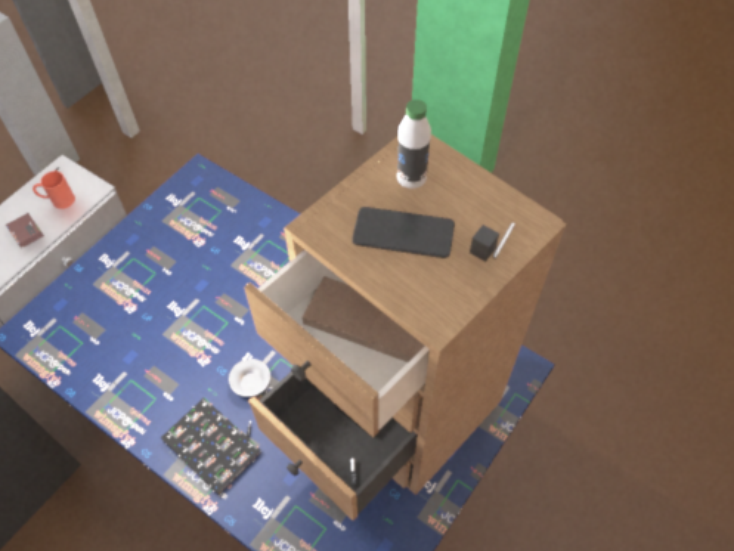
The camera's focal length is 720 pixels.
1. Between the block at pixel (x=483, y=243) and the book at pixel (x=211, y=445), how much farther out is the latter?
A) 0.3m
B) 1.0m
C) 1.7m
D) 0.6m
D)
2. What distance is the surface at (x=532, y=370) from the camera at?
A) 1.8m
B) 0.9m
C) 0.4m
A)
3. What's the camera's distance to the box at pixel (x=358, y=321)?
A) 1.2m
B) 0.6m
A)
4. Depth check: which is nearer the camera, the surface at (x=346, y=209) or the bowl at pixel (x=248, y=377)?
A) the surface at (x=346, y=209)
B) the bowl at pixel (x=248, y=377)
A)
